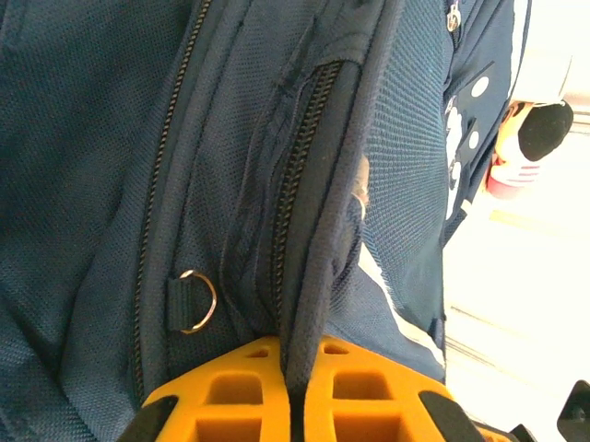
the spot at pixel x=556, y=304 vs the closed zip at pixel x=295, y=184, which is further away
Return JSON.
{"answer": "spot at pixel x=556, y=304"}
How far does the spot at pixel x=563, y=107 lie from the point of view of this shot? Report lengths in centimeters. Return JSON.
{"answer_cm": 51}
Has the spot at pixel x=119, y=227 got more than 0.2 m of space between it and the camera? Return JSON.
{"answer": false}
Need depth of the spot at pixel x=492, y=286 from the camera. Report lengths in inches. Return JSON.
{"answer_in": 30}
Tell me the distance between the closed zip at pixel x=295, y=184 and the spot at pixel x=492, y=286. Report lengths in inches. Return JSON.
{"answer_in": 32}
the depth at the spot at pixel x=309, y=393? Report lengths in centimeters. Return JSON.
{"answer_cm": 6}
